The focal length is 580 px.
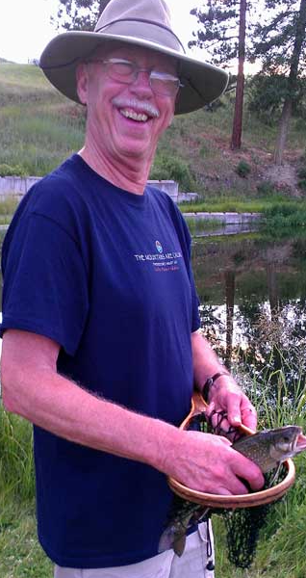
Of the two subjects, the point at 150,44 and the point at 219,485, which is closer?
the point at 219,485

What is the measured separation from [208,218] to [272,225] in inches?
117

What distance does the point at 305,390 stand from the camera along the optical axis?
4179 mm

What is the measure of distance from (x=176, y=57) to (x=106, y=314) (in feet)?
2.82

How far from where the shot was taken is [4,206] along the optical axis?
14188 mm

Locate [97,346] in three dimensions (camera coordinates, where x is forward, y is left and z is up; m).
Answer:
(1.57, 0.15, -0.16)

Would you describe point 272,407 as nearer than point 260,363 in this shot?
Yes

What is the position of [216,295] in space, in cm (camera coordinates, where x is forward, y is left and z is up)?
(1061, -116, -12)

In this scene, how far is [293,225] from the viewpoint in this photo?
71.3 feet

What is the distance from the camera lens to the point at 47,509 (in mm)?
1686

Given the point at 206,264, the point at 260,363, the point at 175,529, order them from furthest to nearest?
the point at 206,264 → the point at 260,363 → the point at 175,529

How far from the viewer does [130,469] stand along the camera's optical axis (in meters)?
1.67

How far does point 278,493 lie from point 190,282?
2.77ft

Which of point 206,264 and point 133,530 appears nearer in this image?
point 133,530

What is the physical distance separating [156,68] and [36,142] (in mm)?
20203

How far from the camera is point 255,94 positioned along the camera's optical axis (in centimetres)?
2890

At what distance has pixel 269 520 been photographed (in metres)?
3.44

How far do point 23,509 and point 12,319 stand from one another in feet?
8.22

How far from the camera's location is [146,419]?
141 centimetres

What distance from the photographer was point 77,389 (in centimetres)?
141

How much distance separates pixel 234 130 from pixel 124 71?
2759cm

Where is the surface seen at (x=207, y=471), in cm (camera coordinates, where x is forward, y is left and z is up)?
(142, -13, -45)

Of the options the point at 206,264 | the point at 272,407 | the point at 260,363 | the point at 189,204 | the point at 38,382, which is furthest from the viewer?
the point at 189,204
